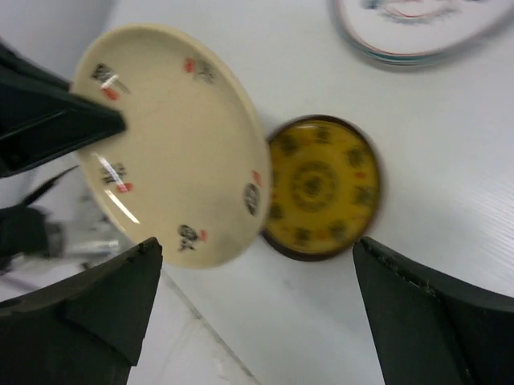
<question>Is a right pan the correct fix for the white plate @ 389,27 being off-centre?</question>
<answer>yes</answer>
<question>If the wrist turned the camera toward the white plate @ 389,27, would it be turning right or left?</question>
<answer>right</answer>
